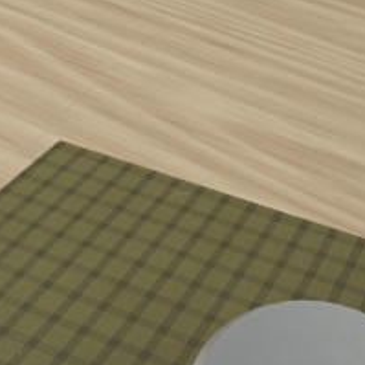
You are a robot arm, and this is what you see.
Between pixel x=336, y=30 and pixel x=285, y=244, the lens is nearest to pixel x=285, y=244.
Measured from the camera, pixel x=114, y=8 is 53.9 cm away.
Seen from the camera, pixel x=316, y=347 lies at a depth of 24.2 cm.
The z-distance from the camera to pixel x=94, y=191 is 36.7 cm.
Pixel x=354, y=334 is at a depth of 24.5 cm.
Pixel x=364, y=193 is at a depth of 36.4 cm.
